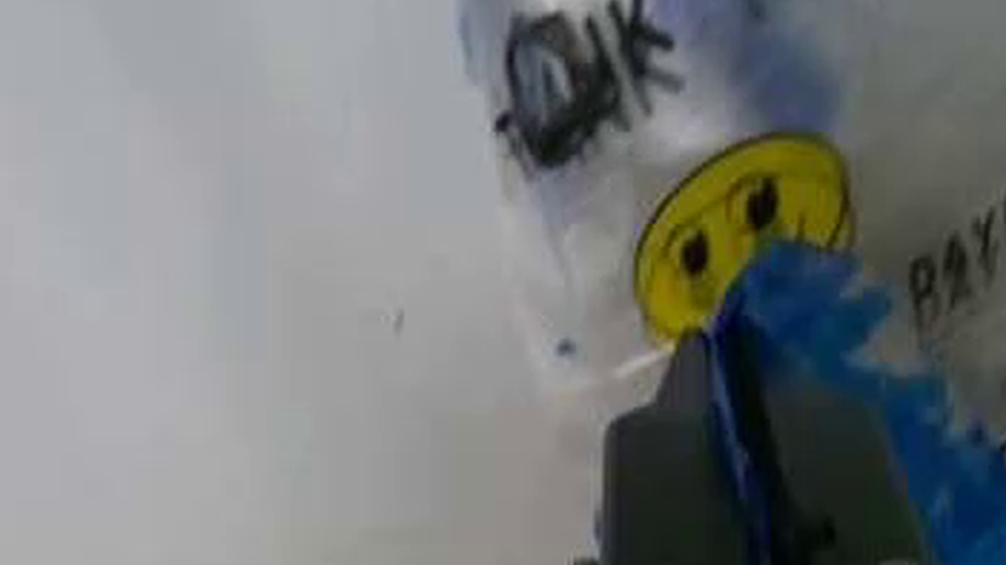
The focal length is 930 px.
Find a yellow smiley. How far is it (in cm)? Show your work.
Position in the image: (778, 187)
Endpoints: (634, 280), (840, 167)
Apparent span = √((840 − 634)² + (280 − 167)²) = 235 px
Physical span ≈ 10.3 cm
Distance = focal length × physical span ÷ apparent span = 930 × 10.3 ÷ 235 = 40.8 cm
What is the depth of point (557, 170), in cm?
45.0
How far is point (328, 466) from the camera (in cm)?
63.5
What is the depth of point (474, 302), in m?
0.55
